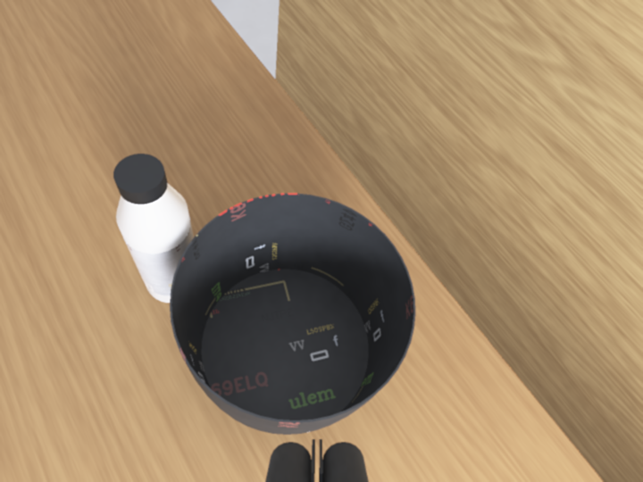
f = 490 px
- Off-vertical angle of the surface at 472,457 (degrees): 90°
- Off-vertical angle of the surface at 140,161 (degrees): 90°
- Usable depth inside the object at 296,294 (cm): 10.6 centimetres
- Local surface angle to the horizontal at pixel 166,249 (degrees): 90°
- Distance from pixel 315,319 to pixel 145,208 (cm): 18.0 centimetres
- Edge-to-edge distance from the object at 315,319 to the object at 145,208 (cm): 1.3 centimetres
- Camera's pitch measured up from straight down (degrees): 30°
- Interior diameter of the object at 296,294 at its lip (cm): 15.7 centimetres
